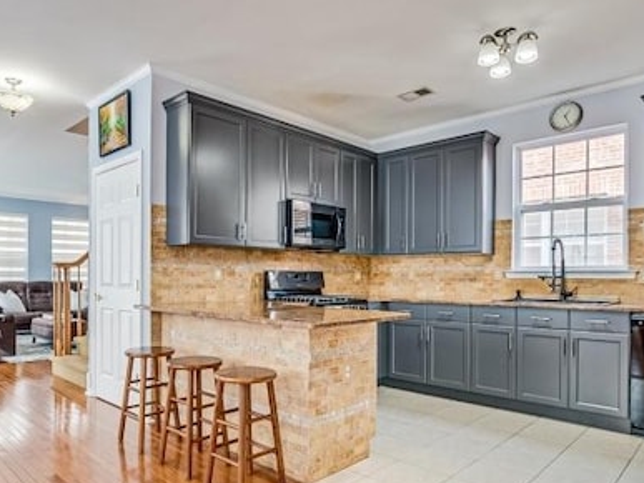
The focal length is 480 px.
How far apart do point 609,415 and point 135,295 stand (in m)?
3.77

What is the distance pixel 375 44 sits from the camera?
143 inches

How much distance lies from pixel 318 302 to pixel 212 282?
3.53 ft

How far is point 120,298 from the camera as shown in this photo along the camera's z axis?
404cm

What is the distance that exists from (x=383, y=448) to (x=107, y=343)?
2585mm

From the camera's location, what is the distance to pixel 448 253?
5225 millimetres

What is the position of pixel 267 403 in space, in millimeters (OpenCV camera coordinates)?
(-342, 995, 2872)

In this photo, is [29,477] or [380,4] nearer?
[29,477]

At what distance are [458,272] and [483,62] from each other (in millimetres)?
2412

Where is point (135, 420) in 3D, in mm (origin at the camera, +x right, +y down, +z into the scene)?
(-1468, 1406, 3602)

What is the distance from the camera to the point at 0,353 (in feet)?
20.2

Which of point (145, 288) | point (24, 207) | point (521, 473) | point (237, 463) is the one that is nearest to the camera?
point (237, 463)

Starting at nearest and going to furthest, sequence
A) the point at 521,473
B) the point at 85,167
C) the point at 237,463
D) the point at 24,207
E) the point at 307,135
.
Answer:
the point at 237,463
the point at 521,473
the point at 307,135
the point at 85,167
the point at 24,207

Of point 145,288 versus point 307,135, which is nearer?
point 145,288

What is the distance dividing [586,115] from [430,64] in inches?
64.5

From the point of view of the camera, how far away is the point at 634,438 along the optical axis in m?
3.51

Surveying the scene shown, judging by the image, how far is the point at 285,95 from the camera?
460 cm

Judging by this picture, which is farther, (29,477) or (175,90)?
(175,90)

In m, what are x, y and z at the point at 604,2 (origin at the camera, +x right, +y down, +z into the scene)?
(1.68, -1.42, 3.15)

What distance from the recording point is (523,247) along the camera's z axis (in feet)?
15.9

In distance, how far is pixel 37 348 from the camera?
710 cm

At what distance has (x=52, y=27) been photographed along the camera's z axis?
325 centimetres

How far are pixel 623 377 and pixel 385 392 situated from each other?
6.43 ft
